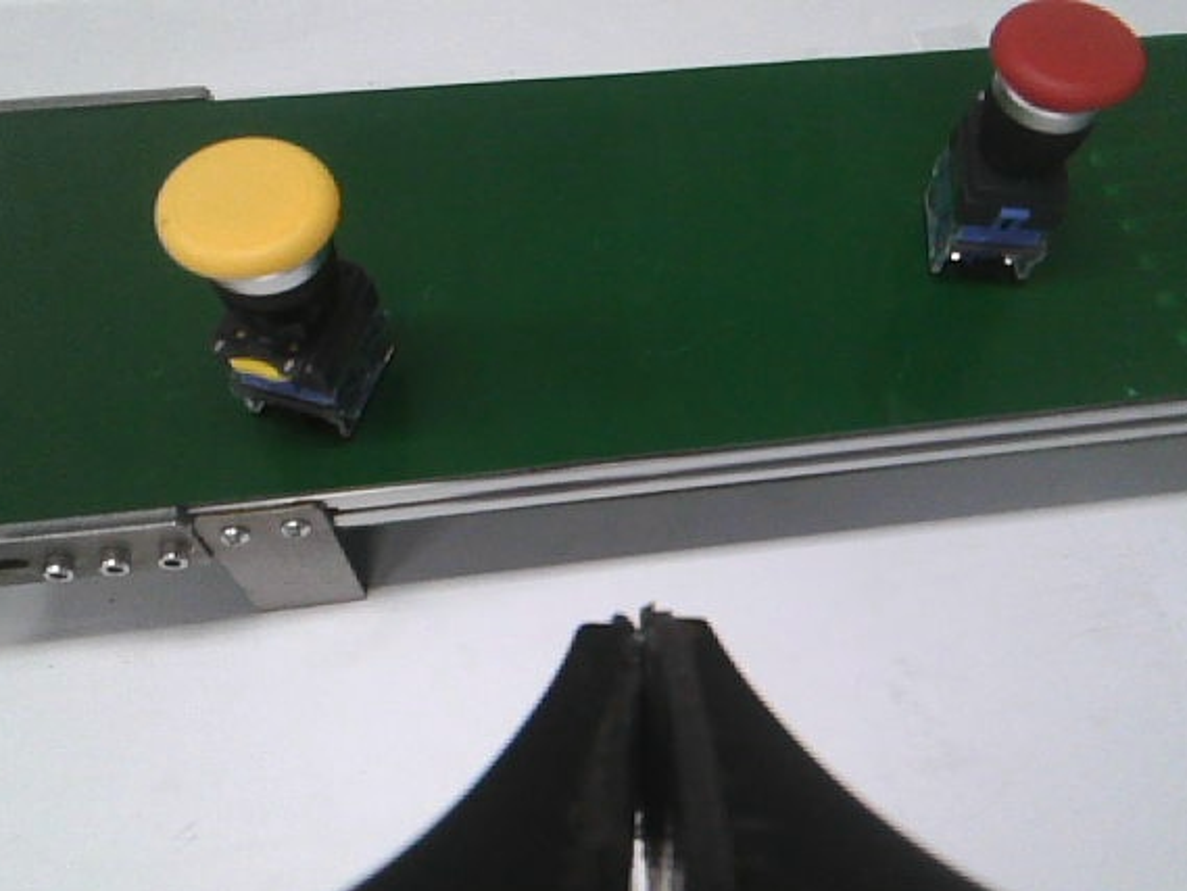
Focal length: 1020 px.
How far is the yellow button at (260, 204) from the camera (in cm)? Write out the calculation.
Actual size ≈ 3.8 cm
Opposite edges: (158, 225), (336, 190)
Size in pixels = √((336 - 158)² + (225 - 190)²) = 181 px
Depth = focal length · actual size / size in pixels = 1020 · 3.8 / 181 = 21.4 cm
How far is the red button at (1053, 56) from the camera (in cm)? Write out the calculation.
Actual size ≈ 3.6 cm
Opposite edges: (991, 56), (1144, 56)
Size in pixels = 1144 - 991 = 153 px
Depth = focal length · actual size / size in pixels = 1020 · 3.6 / 153 = 24.0 cm
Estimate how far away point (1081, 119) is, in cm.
25.9
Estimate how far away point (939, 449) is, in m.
0.299
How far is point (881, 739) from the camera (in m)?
0.316
